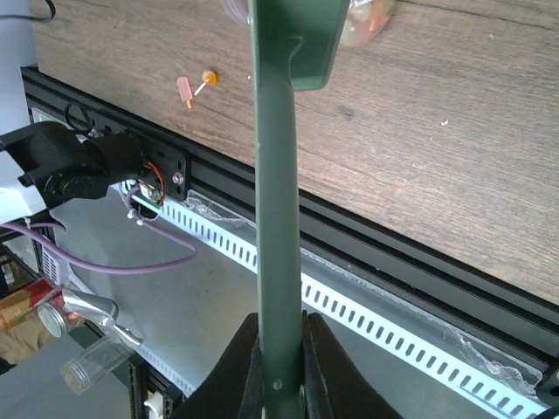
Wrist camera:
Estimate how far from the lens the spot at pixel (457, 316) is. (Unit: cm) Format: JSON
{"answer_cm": 30.7}
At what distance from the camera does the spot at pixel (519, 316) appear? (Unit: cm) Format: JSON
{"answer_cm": 27.7}
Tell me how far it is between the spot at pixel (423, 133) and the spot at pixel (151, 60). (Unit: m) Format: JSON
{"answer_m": 0.322}
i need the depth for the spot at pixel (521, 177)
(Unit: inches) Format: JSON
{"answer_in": 9.7}
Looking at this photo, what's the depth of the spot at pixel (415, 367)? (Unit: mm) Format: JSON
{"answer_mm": 349}
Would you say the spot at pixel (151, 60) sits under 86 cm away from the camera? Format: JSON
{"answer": true}
